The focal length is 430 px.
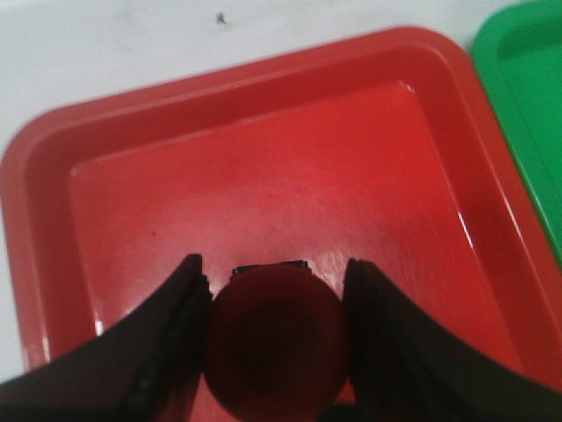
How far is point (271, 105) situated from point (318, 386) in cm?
18.5

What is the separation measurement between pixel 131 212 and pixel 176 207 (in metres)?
0.03

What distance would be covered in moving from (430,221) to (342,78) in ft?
0.32

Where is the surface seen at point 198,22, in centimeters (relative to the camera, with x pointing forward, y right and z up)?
(27.5, -5.3, 10.7)

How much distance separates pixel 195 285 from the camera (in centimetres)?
10.3

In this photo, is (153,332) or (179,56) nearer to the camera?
(153,332)

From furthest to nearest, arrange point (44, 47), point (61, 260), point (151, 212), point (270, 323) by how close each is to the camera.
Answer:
point (44, 47) → point (151, 212) → point (61, 260) → point (270, 323)

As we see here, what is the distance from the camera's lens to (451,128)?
251mm

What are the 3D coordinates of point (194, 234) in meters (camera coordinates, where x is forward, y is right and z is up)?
(0.246, -0.050, -0.024)

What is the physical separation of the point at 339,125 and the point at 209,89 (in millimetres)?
83

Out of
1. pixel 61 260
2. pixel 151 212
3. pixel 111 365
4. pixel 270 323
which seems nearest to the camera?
pixel 111 365

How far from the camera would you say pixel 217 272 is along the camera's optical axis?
24.2 centimetres

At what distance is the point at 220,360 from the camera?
0.339 ft

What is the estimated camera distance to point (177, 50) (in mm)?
269

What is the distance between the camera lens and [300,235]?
24.9cm

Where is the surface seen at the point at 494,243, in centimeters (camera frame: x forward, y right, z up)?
(23.8, 11.7, -2.8)

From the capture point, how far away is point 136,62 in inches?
10.50

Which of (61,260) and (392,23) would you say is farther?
(392,23)

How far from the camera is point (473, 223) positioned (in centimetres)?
24.9

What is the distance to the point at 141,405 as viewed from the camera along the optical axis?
2.45 inches

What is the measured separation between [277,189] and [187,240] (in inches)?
2.34

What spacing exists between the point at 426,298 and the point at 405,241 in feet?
0.11

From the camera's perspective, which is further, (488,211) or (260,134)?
(260,134)
